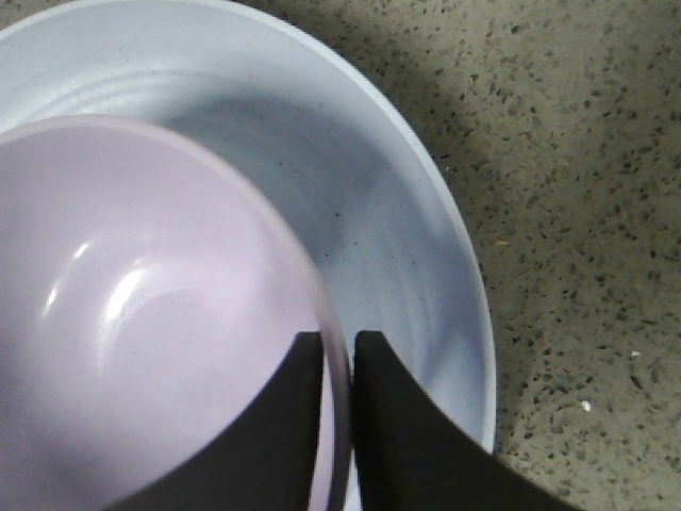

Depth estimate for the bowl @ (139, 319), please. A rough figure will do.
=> The depth at the bowl @ (139, 319) is 17 cm.
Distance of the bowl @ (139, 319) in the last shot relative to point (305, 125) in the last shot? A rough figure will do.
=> The distance of point (305, 125) in the last shot from the bowl @ (139, 319) in the last shot is about 8 cm.
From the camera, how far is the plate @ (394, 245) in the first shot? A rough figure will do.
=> The estimated depth of the plate @ (394, 245) in the first shot from the camera is 15 cm.
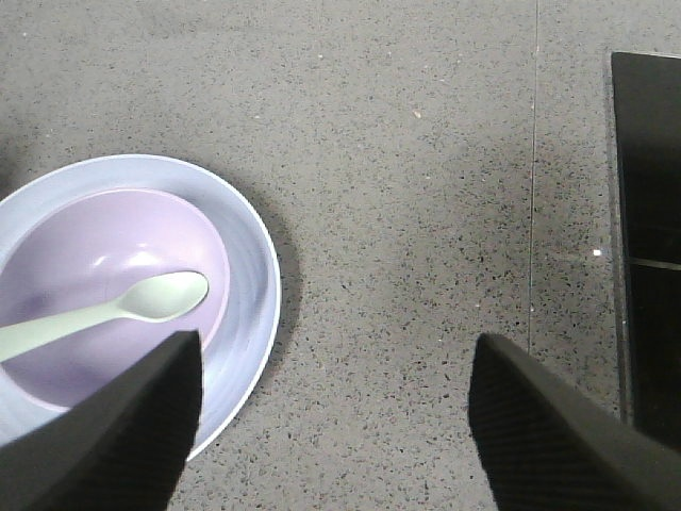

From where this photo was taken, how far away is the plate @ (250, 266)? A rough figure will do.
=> The distance between the camera and the plate @ (250, 266) comes out to 35 cm.
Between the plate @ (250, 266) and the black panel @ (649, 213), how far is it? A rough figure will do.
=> The straight-line distance between the black panel @ (649, 213) and the plate @ (250, 266) is 28 cm.
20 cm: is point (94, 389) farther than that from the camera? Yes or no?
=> yes
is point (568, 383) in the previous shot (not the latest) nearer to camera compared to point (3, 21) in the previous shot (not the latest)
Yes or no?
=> yes
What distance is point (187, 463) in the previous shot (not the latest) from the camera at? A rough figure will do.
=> The camera sees point (187, 463) in the previous shot (not the latest) at a depth of 7 cm.
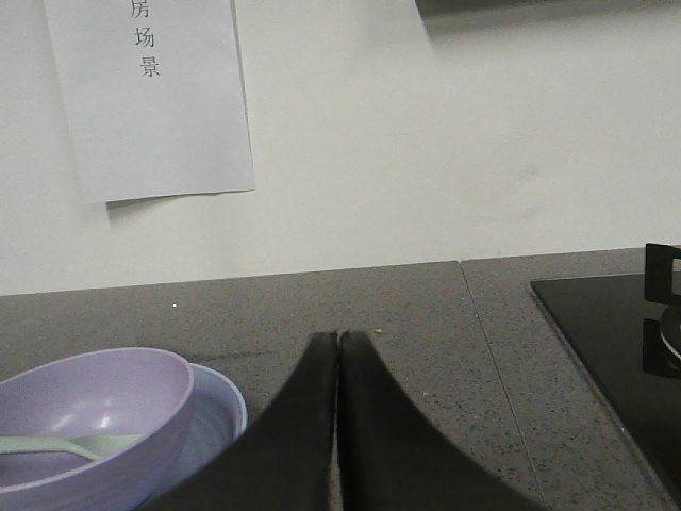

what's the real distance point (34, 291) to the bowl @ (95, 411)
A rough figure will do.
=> Measured point to point, point (34, 291) and the bowl @ (95, 411) are 46 cm apart.
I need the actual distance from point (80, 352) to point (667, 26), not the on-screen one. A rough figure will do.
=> Point (667, 26) lies at a distance from point (80, 352) of about 69 cm.
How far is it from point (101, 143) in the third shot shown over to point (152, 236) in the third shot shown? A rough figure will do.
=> A straight line from point (101, 143) in the third shot shown to point (152, 236) in the third shot shown would be 13 cm long.
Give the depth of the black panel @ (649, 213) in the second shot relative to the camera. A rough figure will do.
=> The camera is separated from the black panel @ (649, 213) in the second shot by 37 cm.
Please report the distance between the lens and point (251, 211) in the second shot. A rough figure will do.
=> Relative to the camera, point (251, 211) in the second shot sits at a depth of 35 cm.
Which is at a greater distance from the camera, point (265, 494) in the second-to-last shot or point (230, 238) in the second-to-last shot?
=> Of point (265, 494) in the second-to-last shot and point (230, 238) in the second-to-last shot, the one with the larger depth is point (230, 238) in the second-to-last shot.
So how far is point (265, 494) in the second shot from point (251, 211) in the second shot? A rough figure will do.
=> Taking depth into account, point (265, 494) in the second shot and point (251, 211) in the second shot are 17 cm apart.
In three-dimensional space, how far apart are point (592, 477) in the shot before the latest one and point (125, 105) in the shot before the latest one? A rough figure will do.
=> The segment joining point (592, 477) in the shot before the latest one and point (125, 105) in the shot before the latest one has a length of 45 cm.
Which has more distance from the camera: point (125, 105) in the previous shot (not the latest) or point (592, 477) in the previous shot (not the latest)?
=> Measured from the camera, the farther of point (592, 477) in the previous shot (not the latest) and point (125, 105) in the previous shot (not the latest) is point (125, 105) in the previous shot (not the latest).
